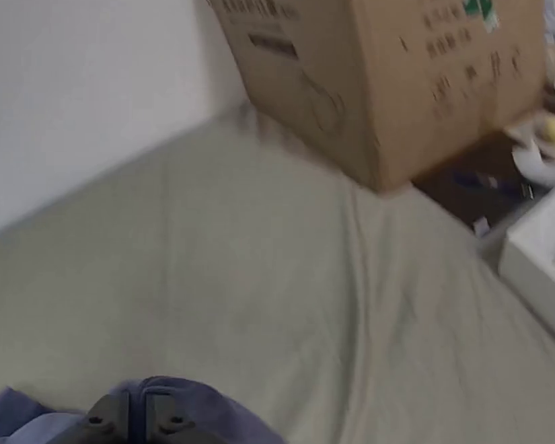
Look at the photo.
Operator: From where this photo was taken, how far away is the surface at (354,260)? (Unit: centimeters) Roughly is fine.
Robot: From the lens, the surface at (354,260) is about 55 cm away.
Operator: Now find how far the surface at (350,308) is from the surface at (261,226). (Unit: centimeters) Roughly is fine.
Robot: The segment joining the surface at (261,226) and the surface at (350,308) has a length of 23 cm.
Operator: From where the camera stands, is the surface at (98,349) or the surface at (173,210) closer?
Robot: In this photo, of the surface at (98,349) and the surface at (173,210), the one closer to the camera is the surface at (98,349).
